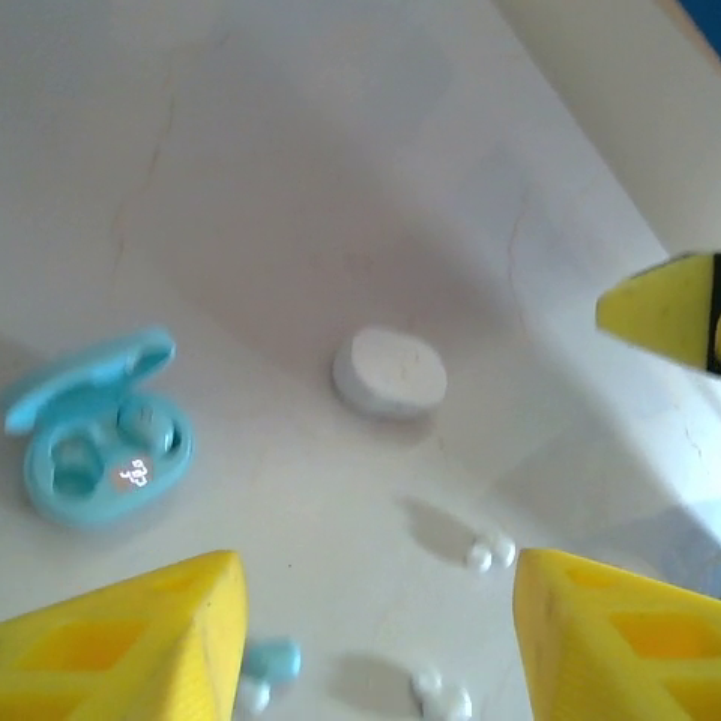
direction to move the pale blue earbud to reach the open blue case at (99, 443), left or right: left
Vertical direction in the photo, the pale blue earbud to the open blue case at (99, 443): up.
